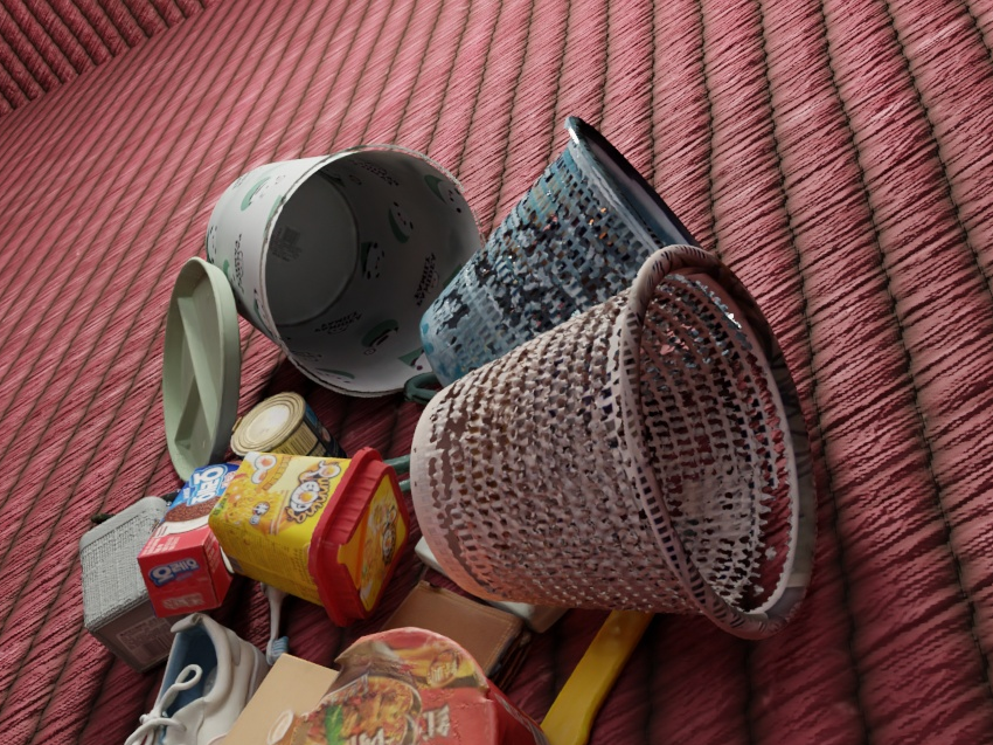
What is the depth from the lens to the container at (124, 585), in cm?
93.6
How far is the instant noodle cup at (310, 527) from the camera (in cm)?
83.7
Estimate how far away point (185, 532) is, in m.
0.88
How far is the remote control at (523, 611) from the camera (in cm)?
79.2
